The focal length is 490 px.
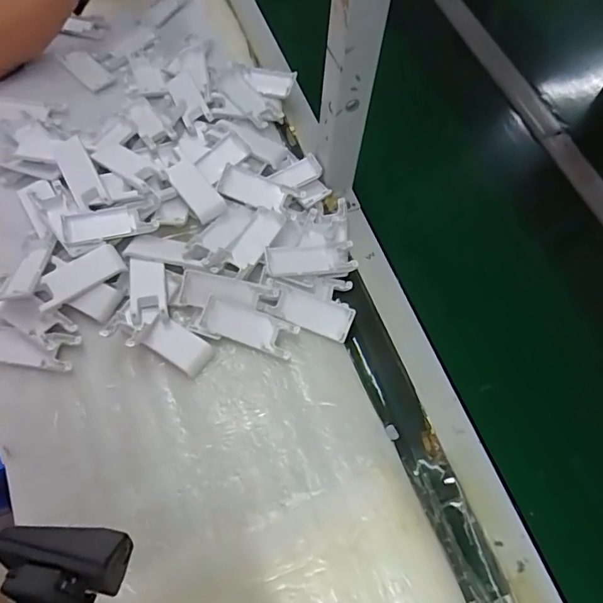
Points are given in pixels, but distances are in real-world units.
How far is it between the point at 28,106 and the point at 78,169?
0.514 ft

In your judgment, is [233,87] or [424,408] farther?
[233,87]

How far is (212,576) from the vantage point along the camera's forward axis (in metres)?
0.436

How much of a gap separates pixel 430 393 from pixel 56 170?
0.510m

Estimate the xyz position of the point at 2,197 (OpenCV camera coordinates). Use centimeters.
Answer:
(-36.1, -12.6, 59.4)

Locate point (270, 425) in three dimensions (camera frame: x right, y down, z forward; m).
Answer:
(-0.032, 0.128, 0.505)

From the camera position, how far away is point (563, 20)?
3.872ft

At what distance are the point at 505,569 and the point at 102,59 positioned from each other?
82.2 cm

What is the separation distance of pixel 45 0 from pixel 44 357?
0.483 m

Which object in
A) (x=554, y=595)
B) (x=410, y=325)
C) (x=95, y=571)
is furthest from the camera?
(x=410, y=325)

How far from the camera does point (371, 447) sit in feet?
1.627

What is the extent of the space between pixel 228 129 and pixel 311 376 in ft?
1.117

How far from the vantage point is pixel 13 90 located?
0.679 meters

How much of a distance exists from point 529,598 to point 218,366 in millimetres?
368

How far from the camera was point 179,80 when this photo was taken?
0.685 m

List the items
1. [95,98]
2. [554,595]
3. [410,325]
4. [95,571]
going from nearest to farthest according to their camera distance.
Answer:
[95,571] → [554,595] → [410,325] → [95,98]

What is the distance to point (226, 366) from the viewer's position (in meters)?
0.529

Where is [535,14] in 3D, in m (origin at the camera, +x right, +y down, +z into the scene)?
(0.540, -0.660, 1.130)

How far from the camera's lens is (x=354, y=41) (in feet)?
1.494

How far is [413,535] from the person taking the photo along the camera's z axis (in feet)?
1.508

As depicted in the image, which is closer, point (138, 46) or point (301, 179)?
point (301, 179)

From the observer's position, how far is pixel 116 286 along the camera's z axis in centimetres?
54.8

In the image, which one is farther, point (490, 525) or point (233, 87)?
point (233, 87)
